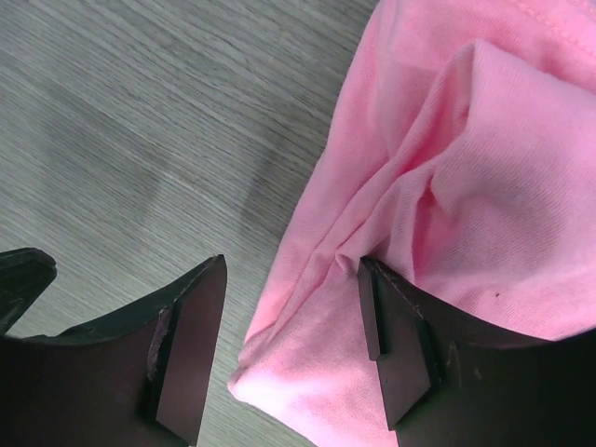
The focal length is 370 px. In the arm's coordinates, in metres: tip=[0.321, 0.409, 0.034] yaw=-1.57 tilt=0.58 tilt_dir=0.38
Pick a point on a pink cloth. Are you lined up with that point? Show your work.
Pink cloth: at (453, 174)
Where the gripper would land: (295, 262)
Gap right in the image: about 0.052 m
Gap up in the image: about 0.046 m
Image right, in the arm's axes = (cos(yaw), sin(yaw)) = (cos(-1.57), sin(-1.57)) = (0.001, -1.000)
Image up, in the arm's axes = (-sin(yaw), cos(yaw)) = (1.000, 0.001)
Move = gap right * image right + gap up * image up = 0.052 * (0.001, -1.000) + 0.046 * (1.000, 0.001) = (0.046, -0.052) m
Goal = tip + move = (0.321, 0.409) + (0.046, -0.052) = (0.367, 0.357) m
Distance to move = sqrt(0.046^2 + (-0.052)^2) = 0.069 m
Lined up (within 0.02 m)? 0.069 >= 0.02, so no
